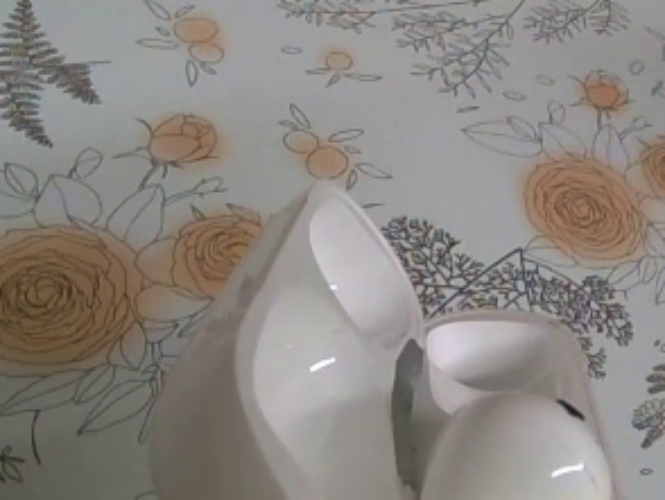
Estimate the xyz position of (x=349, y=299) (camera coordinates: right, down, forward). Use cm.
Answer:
(0.2, 0.5, 9.5)

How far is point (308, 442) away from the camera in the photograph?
0.219 feet

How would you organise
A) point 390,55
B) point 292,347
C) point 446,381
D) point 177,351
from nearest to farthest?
point 292,347
point 446,381
point 177,351
point 390,55

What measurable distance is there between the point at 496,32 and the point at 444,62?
2.8 cm

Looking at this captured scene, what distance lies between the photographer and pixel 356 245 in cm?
10.1

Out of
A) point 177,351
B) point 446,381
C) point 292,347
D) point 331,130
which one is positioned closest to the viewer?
point 292,347

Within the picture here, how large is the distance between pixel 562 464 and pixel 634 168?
0.227m

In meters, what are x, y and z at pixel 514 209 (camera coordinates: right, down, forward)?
(0.053, -0.012, 0.254)

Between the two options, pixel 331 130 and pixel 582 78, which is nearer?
pixel 331 130

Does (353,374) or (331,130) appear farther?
(331,130)

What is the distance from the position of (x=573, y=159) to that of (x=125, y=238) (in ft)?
0.440

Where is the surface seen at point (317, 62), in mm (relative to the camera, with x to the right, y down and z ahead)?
(-4, -58, 276)

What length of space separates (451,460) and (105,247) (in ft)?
0.563

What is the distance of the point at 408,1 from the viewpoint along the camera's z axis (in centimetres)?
30.2

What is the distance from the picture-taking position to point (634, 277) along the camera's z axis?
0.245 m

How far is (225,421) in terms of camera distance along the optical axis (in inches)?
2.36

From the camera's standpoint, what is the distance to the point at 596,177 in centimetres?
26.7

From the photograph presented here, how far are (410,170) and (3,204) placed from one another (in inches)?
4.15

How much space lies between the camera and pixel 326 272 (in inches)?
3.65

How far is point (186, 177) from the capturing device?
0.797 ft

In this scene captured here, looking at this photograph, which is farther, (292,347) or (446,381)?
(446,381)

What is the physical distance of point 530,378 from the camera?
0.100 metres

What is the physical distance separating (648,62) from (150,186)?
18.0 cm
